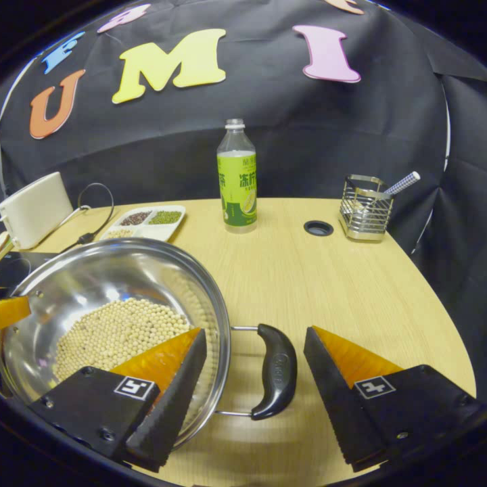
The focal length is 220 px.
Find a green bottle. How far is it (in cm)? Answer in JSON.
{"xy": [237, 154], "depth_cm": 30.5}
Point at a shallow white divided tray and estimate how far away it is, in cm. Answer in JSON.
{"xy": [159, 232], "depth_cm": 37.3}
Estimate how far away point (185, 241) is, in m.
0.37
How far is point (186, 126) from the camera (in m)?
0.50
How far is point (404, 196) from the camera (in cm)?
59.3
